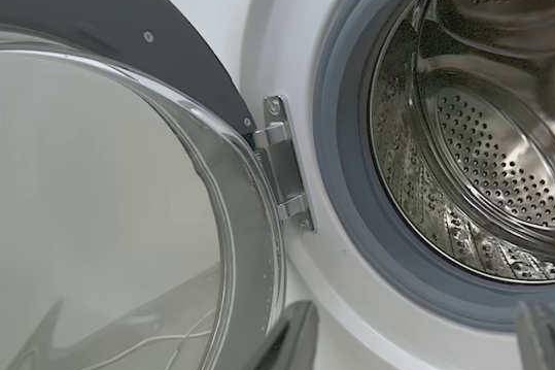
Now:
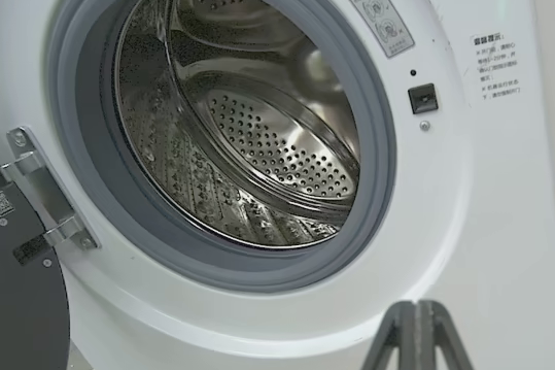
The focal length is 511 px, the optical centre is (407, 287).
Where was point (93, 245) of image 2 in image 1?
[309, 228]
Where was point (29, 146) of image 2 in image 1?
[281, 116]
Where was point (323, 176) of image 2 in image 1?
[535, 201]
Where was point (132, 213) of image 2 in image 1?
[358, 206]
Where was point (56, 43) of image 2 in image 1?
[342, 15]
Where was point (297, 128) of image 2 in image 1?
[523, 144]
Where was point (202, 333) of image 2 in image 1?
[387, 345]
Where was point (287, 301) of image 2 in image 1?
[491, 342]
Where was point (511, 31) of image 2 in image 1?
out of view
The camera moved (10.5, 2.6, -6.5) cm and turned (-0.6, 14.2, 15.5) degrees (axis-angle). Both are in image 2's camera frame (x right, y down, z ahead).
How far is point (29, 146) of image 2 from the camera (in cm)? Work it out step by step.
Match in image 1: (281, 116)
Lens distortion: too large to triangulate
Depth by eye ≈ 51.9 cm
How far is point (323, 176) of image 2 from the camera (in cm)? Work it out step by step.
Match in image 1: (535, 201)
Lens distortion: small
Without the rotation = (535, 201) rotated by (0.6, -14.2, -15.5) degrees = (380, 184)
Disparity in x = 380 - 323 = 57 px
Pixels from centre = 380 - 407 = -27 px
Depth = (focal length * move right - pixels from centre * move ahead) / disparity = (511 * 10.5 - (-27) * (-6.5)) / 57 = (5365.5 - 175.5) / 57 = 5190 / 57 = 91.1 cm
